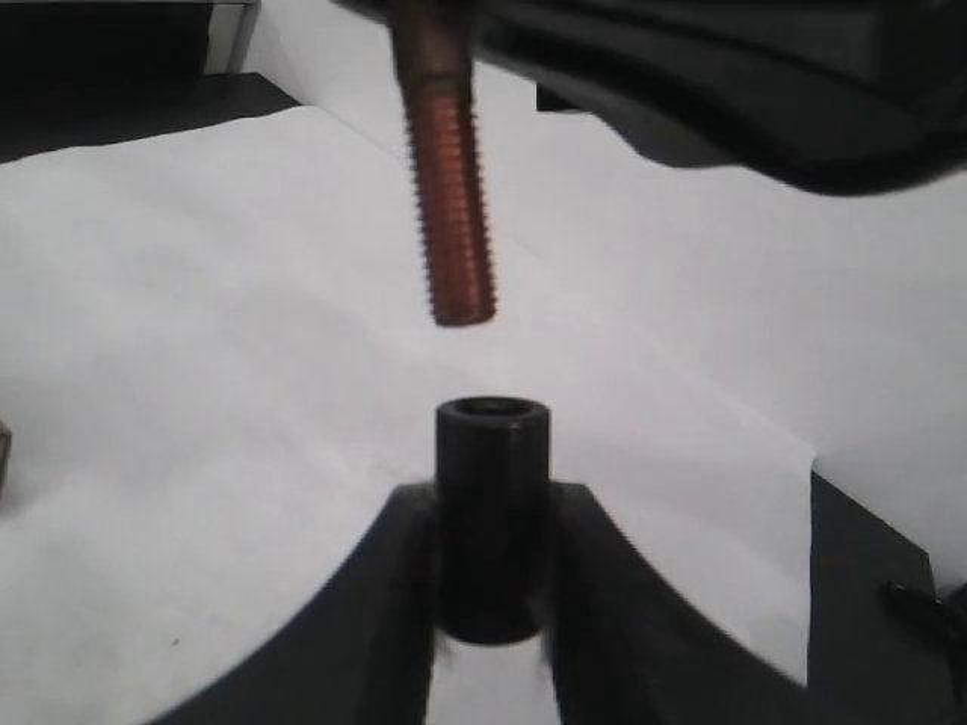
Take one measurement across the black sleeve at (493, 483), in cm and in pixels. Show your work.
True span ≈ 3.7 cm
Edges: (492, 396), (495, 645)
Span in the image = sqrt((495 - 492)^2 + (645 - 396)^2) = 249 px
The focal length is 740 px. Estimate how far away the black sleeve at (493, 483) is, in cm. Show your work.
Distance from the camera = focal length * true span / span in the image = 740 * 3.7 / 249 = 11.0 cm
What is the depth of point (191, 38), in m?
0.656
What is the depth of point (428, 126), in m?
0.100
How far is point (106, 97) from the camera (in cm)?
59.1
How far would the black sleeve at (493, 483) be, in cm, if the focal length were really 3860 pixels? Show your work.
Distance from the camera = focal length * true span / span in the image = 3860 * 3.7 / 249 = 57.4 cm
